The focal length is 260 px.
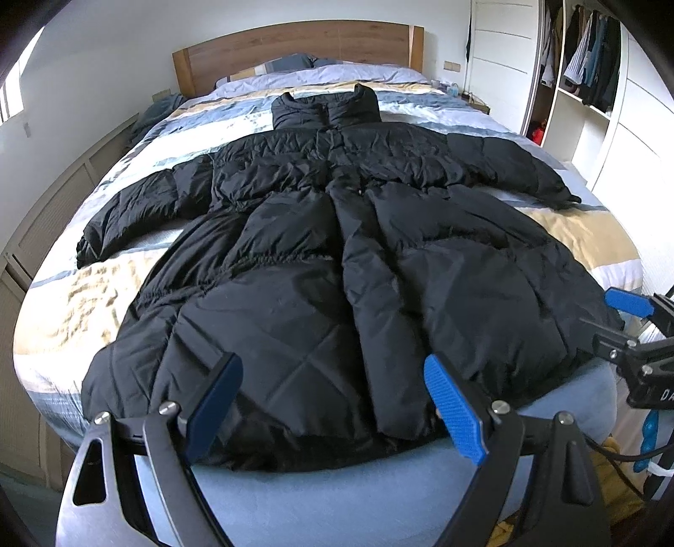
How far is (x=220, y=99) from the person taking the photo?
3.762ft

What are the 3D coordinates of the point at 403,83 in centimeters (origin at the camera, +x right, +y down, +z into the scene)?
(43.3, -125.5, 121.2)

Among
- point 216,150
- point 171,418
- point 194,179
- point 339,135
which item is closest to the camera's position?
point 171,418

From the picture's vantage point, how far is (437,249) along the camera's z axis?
0.246 meters

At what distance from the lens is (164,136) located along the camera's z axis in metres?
0.822

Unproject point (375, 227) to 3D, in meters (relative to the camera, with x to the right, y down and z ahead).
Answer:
(0.047, -0.066, 0.287)

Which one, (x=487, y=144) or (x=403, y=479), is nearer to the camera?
(x=403, y=479)

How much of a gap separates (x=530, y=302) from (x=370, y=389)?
6.40 inches

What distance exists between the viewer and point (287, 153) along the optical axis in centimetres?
46.5

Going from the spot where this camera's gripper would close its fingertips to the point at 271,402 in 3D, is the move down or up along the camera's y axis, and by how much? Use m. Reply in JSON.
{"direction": "down", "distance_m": 0.039}

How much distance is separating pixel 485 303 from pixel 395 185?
0.715ft

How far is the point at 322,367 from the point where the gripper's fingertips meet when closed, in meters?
0.041

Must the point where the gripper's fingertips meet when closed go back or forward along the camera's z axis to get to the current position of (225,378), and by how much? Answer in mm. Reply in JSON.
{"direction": "back", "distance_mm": 40}

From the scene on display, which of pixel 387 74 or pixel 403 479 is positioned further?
pixel 387 74

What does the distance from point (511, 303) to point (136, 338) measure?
13.30 inches

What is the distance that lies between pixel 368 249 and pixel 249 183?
230 mm

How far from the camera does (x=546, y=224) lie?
0.377 m

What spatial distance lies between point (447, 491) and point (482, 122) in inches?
44.68

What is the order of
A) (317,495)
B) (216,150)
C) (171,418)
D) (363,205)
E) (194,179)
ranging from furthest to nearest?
(216,150) > (194,179) > (363,205) > (317,495) > (171,418)

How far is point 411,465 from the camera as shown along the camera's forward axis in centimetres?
17.2

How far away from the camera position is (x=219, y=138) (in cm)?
66.4

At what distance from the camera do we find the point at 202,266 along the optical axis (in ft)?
0.872

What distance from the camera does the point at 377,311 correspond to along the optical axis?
7.91 inches

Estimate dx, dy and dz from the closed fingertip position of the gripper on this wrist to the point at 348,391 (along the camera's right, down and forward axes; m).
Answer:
(0.009, 0.034, 0.026)

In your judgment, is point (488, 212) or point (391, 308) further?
point (488, 212)

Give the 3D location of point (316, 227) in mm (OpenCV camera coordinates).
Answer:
(-19, -61, 272)

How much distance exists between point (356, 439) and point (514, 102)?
2153 millimetres
